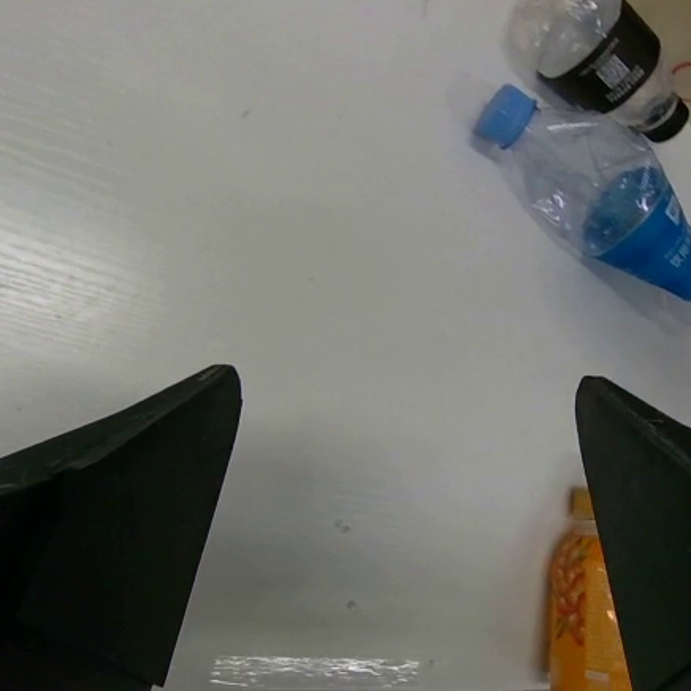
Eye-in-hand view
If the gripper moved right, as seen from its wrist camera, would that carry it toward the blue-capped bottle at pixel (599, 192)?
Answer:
Yes.
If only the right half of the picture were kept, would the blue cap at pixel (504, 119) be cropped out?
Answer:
No.
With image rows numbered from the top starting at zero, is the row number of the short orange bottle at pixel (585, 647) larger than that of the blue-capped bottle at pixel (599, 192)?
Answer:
Yes.
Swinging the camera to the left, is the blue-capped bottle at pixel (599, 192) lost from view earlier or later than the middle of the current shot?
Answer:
Earlier.
